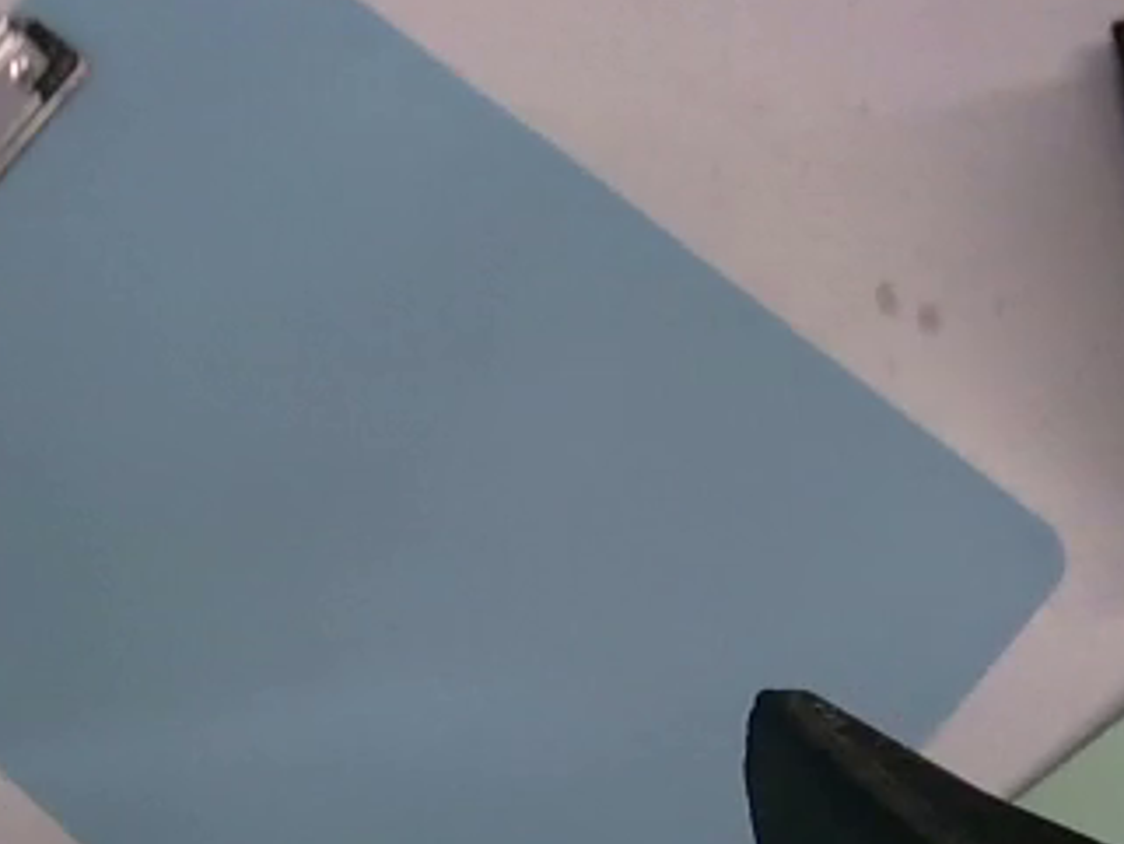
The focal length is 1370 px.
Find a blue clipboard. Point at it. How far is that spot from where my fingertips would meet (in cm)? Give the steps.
Where the fingertips would meet: at (354, 723), depth ~ 14.9 cm
Blue clipboard: at (355, 516), depth ~ 35.1 cm
Forward = object depth - fingertip depth = 35.1 - 14.9 = 20.2 cm
Right of the fingertips ~ -0.8 cm
Down from the fingertips ~ -3.1 cm
Distance = sqrt(forward**2 + right**2 + down**2) = sqrt(20.2**2 + (-0.8)**2 + (-3.1)**2) = 20.5 cm
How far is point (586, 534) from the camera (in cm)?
34.5
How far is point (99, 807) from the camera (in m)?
0.351
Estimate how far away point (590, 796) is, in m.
0.339
